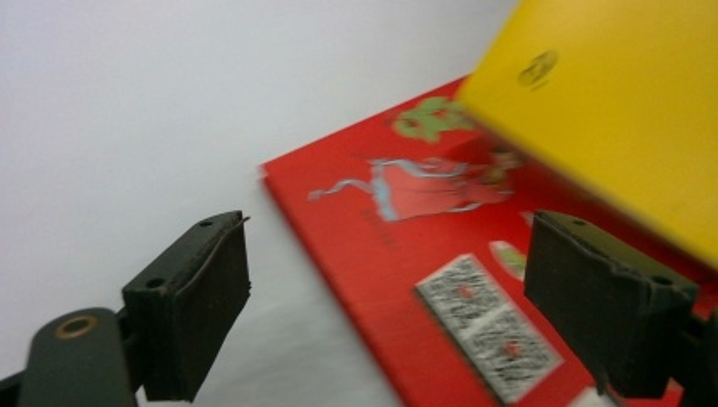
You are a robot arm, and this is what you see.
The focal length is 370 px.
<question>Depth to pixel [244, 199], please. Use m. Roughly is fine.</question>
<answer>0.15 meters</answer>
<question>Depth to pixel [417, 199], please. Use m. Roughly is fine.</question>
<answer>0.14 meters</answer>
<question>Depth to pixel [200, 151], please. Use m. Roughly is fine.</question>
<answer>0.16 meters</answer>
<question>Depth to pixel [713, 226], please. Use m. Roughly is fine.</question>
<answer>0.11 meters</answer>
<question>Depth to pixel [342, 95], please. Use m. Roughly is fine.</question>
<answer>0.18 meters</answer>
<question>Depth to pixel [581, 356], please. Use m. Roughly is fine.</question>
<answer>0.07 meters</answer>
